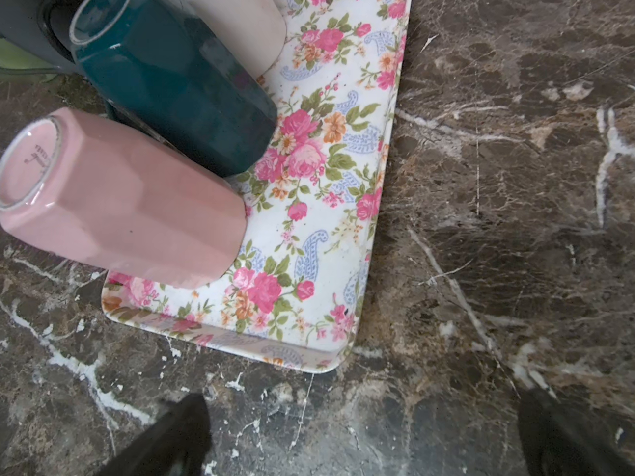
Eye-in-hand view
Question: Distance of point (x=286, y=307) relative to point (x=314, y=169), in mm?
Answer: ~95 mm

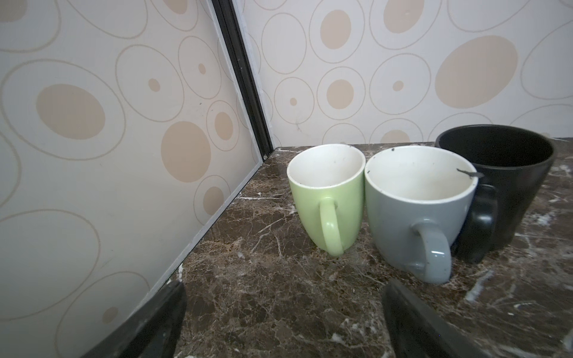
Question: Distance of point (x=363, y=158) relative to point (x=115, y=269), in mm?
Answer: ~343 mm

